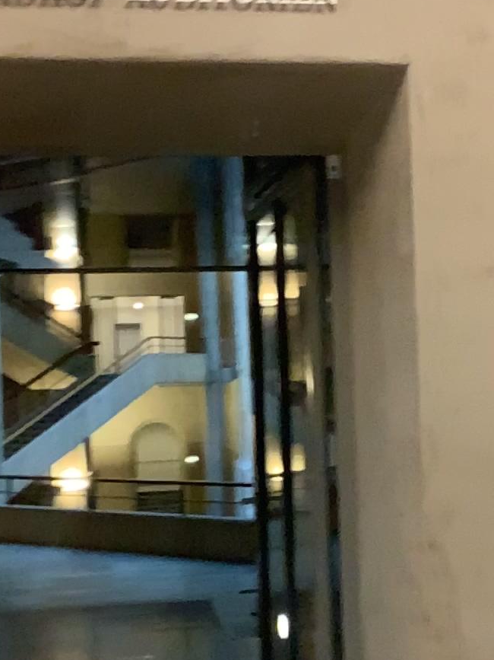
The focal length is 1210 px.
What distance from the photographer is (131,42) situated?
4.10 metres

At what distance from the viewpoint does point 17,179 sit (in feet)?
15.9

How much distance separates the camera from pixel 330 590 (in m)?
4.74

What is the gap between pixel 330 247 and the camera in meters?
4.69

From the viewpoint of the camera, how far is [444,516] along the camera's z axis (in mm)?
4101

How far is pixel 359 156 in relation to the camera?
4513 millimetres

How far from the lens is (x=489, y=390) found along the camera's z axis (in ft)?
13.6

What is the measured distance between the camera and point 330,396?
466cm

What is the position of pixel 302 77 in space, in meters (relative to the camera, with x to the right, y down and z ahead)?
(0.19, -0.86, 4.18)

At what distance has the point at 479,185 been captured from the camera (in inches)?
164
